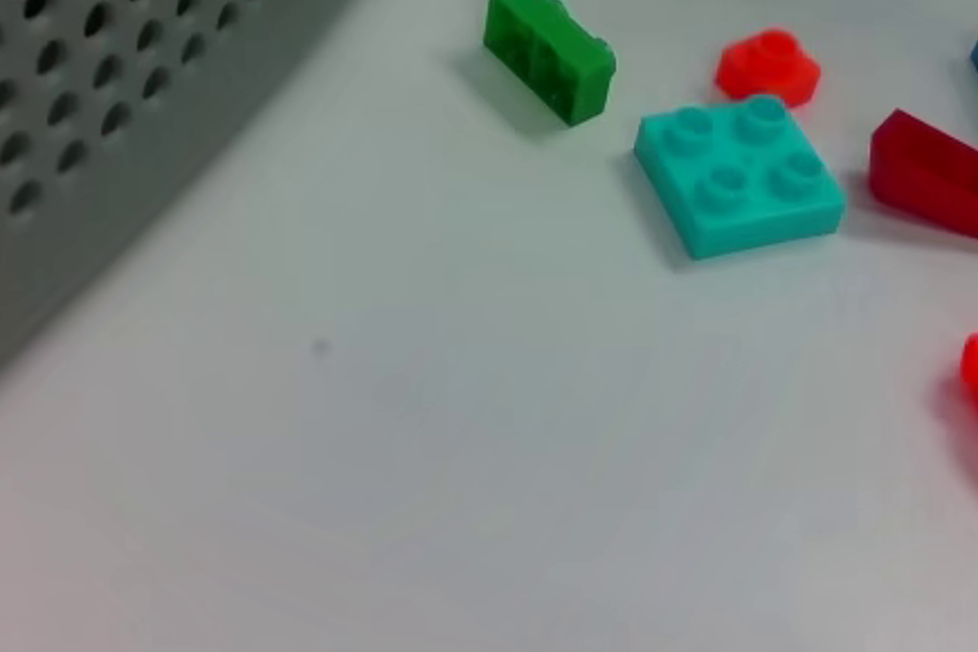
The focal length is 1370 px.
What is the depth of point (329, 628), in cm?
20.8
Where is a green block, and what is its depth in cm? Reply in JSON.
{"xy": [563, 64], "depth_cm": 28.1}
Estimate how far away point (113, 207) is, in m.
0.232
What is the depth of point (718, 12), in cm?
31.9
